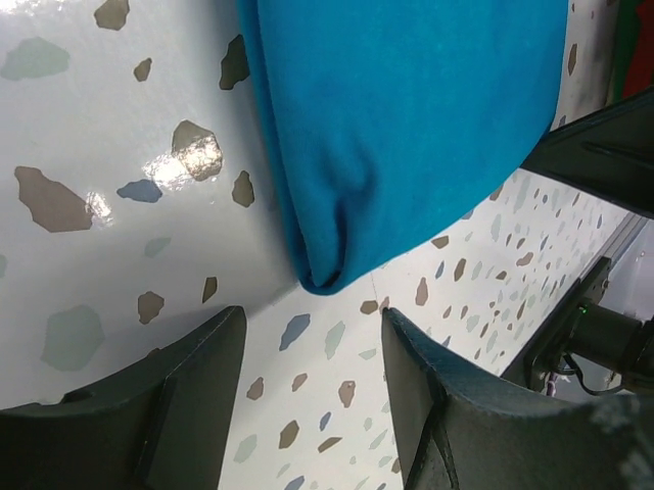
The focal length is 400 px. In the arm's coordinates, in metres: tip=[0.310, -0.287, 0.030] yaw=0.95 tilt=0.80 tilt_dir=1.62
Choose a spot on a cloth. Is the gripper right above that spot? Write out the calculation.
Cloth: at (401, 109)
Spot straight below the gripper: (280, 292)
Offset right in the image ≈ 0.040 m
Offset up in the image ≈ 0.072 m
Image right, in the arm's axes = (cos(yaw), sin(yaw)) = (cos(0.95), sin(0.95)) = (0.582, 0.813)
Image up, in the arm's axes = (-sin(yaw), cos(yaw)) = (-0.813, 0.582)
Move = offset right × image right + offset up × image up = 0.040 × (0.582, 0.813) + 0.072 × (-0.813, 0.582) = (-0.035, 0.074) m
Target = tip + move = (0.310, -0.287) + (-0.035, 0.074) = (0.275, -0.213) m
Length of the move = √((-0.035)² + 0.074²) = 0.082 m
Lined up (within 0.02 m)? 0.082 ≥ 0.02, so no
